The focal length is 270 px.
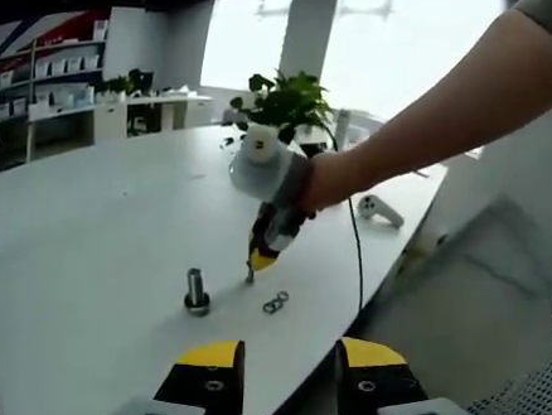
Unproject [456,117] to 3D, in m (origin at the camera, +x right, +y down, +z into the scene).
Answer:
(0.165, -0.086, 0.196)

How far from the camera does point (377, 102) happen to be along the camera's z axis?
8.107 feet

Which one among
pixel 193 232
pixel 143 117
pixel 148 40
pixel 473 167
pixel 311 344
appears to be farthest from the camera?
pixel 148 40

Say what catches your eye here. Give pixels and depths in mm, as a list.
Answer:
- white controller (379,210): 663 mm
- potted plant (287,105): 1031 mm

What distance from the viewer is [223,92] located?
382.0 cm

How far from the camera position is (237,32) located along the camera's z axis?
3.394 meters

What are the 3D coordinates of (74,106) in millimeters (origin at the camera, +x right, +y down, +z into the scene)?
(-2226, -1151, 2183)

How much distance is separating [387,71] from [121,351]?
9.464 feet

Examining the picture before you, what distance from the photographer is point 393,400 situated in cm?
5.8

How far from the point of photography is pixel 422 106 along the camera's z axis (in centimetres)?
22.0

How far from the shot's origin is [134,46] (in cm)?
395.4

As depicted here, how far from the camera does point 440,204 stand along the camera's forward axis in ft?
6.973

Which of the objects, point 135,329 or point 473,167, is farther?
point 473,167

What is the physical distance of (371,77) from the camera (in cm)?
242.4

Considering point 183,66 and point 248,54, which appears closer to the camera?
point 248,54

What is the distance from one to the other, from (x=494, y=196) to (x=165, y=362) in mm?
2545

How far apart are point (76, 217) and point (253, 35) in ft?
12.158

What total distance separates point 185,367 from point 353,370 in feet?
0.196
